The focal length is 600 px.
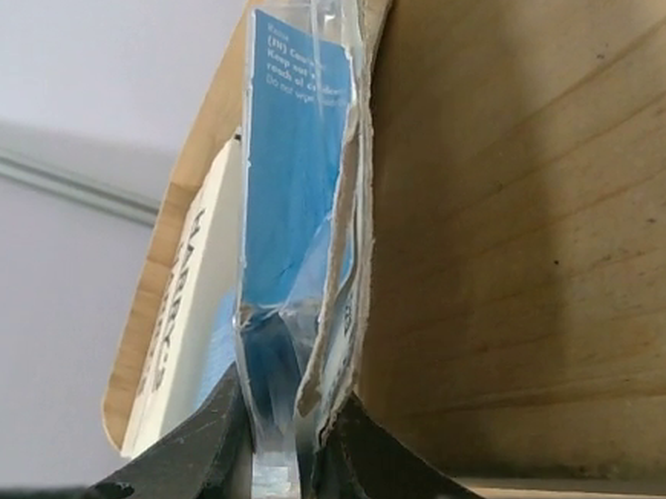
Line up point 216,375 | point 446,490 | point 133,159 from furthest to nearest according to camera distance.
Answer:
point 133,159 → point 216,375 → point 446,490

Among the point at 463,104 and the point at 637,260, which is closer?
the point at 637,260

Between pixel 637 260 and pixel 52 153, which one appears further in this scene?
pixel 52 153

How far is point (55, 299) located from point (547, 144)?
700 millimetres

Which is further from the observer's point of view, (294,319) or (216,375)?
(216,375)

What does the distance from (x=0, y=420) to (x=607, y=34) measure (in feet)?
2.365

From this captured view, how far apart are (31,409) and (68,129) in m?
0.322

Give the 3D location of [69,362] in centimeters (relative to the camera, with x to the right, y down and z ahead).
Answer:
(-31.6, 13.5, 69.5)

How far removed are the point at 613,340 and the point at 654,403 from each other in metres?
0.012

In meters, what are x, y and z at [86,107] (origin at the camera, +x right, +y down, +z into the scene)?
(-0.253, -0.145, 0.613)

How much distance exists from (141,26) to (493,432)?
502mm

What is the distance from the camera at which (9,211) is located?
0.711 metres

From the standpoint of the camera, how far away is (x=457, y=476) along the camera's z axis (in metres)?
0.119

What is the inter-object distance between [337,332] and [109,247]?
27.99 inches

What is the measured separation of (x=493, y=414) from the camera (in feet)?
0.375

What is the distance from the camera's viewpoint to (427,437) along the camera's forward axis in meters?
0.131

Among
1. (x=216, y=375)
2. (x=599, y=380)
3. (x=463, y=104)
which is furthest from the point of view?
(x=216, y=375)

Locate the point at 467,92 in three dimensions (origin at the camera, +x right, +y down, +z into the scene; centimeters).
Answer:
(3.5, -4.1, 16.3)

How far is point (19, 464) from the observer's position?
64.4 cm

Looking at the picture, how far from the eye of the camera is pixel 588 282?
0.103m

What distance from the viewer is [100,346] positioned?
71.5cm

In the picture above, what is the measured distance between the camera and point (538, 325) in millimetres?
111

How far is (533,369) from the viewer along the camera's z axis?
0.109m
